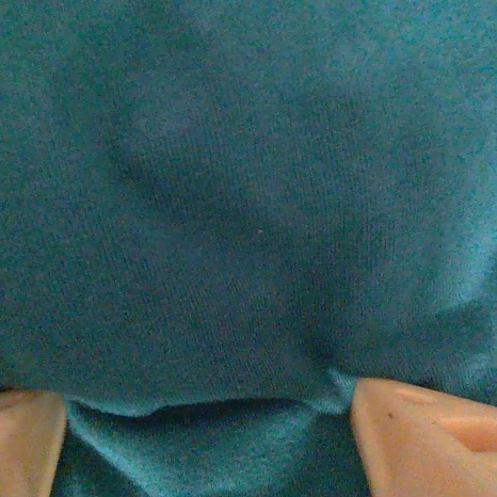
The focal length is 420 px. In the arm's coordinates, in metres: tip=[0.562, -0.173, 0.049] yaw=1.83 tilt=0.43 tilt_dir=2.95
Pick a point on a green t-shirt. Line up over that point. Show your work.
Green t-shirt: at (357, 158)
Spot straight below the gripper: (208, 399)
Offset right in the picture ≈ 0.021 m
Offset up in the picture ≈ 0.050 m
Picture right, in the arm's axes = (cos(yaw), sin(yaw)) = (cos(1.83), sin(1.83)) = (-0.256, 0.967)
Picture up, in the arm's axes = (-sin(yaw), cos(yaw)) = (-0.967, -0.256)
Move = offset right * picture right + offset up * picture up = 0.021 * (-0.256, 0.967) + 0.050 * (-0.967, -0.256) = (-0.054, 0.008) m
Target = tip + move = (0.562, -0.173) + (-0.054, 0.008) = (0.508, -0.165) m
Length of the move = sqrt((-0.054)^2 + 0.008^2) = 0.055 m
Lined up already (within 0.02 m)? 0.055 >= 0.02, so no
